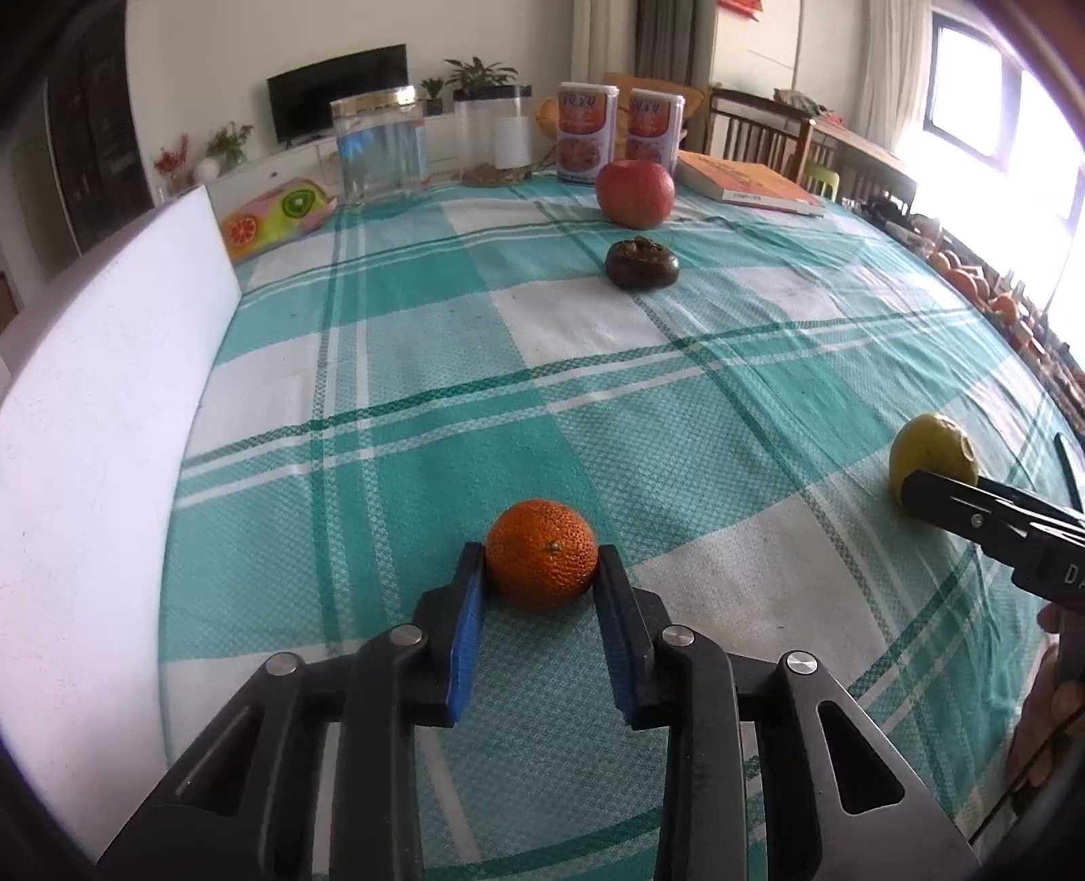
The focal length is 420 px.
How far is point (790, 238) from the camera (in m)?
0.334
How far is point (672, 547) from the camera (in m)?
0.133
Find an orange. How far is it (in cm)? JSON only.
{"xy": [540, 545], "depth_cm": 10.7}
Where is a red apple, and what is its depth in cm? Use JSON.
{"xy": [635, 191], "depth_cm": 27.4}
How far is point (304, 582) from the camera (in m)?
0.121
